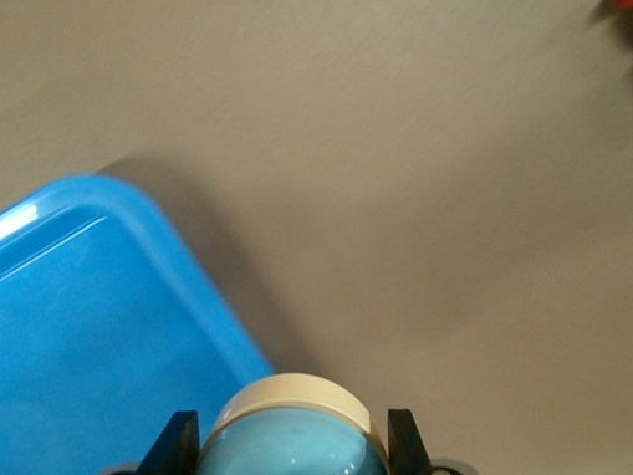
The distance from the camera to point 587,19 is 249 mm.
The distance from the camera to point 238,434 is 132 mm.
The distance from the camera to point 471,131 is 256 mm.
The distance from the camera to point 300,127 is 247 mm.
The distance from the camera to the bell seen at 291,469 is 122 mm.
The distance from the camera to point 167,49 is 232 mm.
